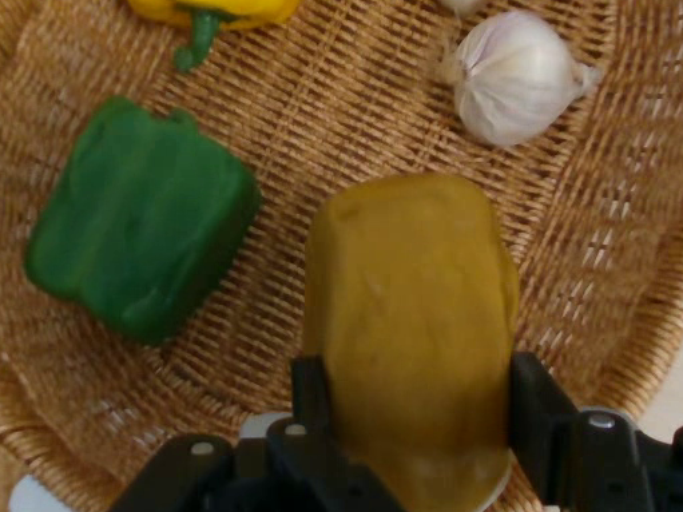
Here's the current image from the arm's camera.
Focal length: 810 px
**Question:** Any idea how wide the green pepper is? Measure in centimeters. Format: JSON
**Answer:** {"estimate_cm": 7.1}

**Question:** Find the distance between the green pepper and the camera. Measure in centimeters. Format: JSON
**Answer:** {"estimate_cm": 27.7}

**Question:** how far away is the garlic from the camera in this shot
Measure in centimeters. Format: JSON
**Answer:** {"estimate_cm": 29.5}

